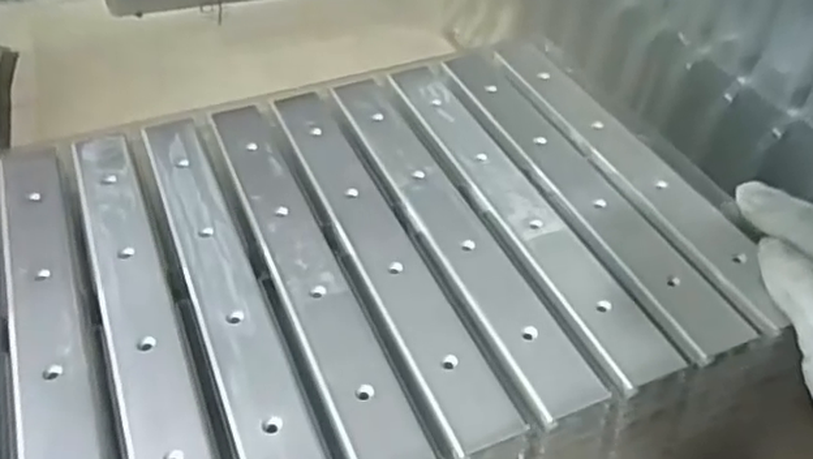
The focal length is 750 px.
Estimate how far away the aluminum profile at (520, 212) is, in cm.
39.4
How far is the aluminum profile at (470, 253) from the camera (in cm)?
38.3
